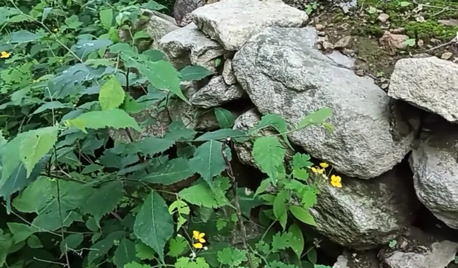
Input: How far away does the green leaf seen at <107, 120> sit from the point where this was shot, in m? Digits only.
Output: 1.101
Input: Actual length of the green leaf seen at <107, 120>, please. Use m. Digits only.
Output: 0.100
